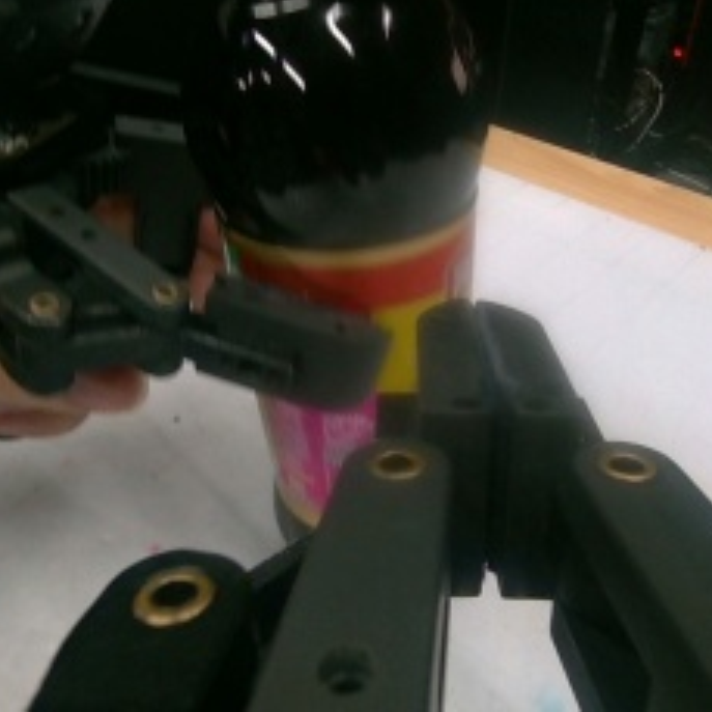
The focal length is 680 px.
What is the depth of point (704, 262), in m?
0.37
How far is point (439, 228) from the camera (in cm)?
14.0
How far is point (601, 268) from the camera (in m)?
0.37
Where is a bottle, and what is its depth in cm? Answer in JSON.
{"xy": [331, 91], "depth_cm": 12.0}
